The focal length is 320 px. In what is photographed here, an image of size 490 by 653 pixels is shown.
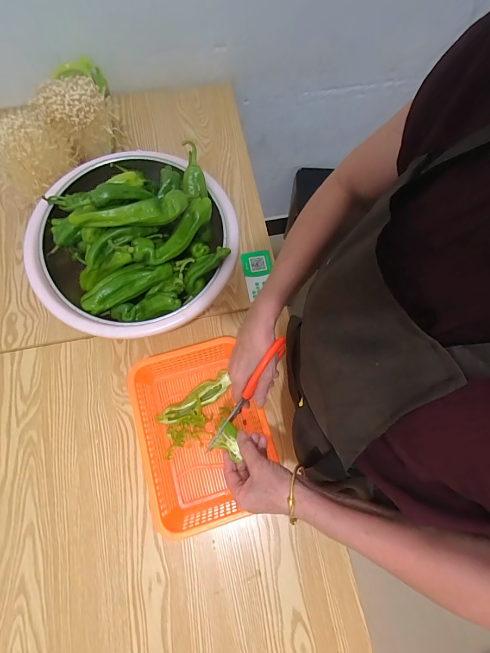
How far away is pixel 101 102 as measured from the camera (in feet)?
1.95

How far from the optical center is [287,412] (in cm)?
58.0

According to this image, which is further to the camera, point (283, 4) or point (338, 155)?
point (338, 155)

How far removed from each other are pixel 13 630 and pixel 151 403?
37.1 centimetres

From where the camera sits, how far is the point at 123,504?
526 millimetres

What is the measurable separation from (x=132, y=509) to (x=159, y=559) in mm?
87

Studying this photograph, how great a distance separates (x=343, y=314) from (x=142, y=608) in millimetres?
555

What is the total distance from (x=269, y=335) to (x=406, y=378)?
7.88 inches

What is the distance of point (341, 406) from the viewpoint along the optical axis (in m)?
0.29

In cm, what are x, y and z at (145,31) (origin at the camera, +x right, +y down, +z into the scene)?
(-18.1, -53.7, 57.8)

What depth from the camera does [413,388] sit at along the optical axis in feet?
0.73

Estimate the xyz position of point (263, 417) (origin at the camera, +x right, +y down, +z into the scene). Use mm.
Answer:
(29, 146, 508)

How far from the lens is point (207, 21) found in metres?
0.61

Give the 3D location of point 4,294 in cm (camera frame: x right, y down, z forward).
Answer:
(-46.0, -6.1, 60.5)

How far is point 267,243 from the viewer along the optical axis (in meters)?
0.66

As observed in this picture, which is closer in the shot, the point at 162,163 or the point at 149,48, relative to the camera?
the point at 162,163

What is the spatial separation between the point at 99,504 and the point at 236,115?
2.775ft

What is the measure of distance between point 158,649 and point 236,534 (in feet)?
0.62

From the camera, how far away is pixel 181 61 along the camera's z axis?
2.298 ft

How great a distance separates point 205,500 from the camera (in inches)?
20.91

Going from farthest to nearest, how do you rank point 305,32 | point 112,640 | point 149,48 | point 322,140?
point 322,140 > point 305,32 > point 149,48 > point 112,640

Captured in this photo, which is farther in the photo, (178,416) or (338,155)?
(338,155)

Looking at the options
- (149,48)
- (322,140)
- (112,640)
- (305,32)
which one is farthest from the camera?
(322,140)
